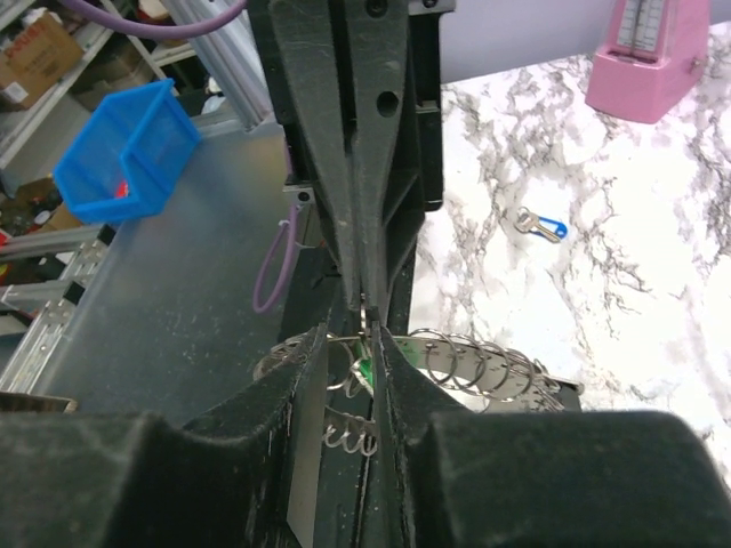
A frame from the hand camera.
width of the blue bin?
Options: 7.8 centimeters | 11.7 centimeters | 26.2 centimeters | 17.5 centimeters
26.2 centimeters

